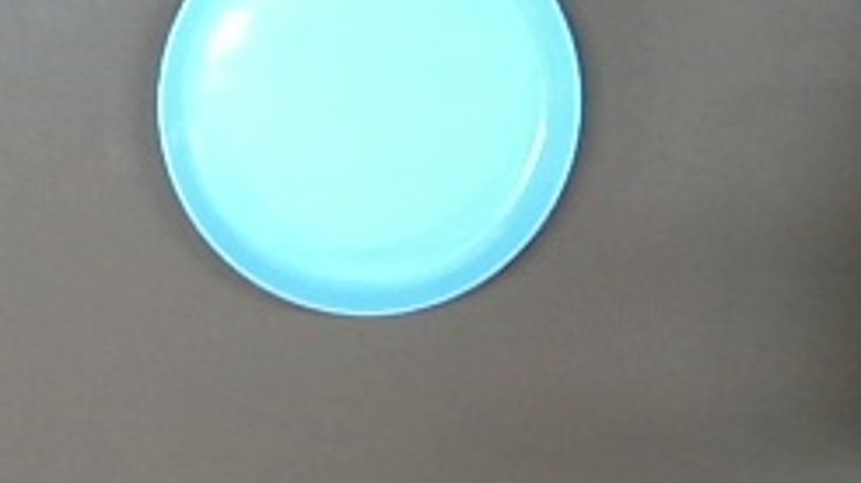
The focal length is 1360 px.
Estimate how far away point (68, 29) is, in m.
0.62
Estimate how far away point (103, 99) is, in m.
0.62
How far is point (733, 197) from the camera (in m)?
0.61
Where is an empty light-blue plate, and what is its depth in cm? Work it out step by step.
Location: (372, 103)
Opposite edges: (159, 103), (582, 103)
Size in pixels = 582 - 159 = 423 px
True size ≈ 18.7 cm
Distance = focal length * true size / size in pixels = 1360 * 18.7 / 423 = 60.1 cm
